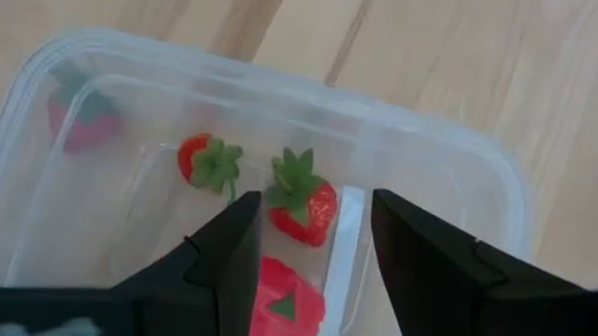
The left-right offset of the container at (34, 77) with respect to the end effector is 0.087m left.
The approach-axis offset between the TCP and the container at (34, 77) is 0.026m.
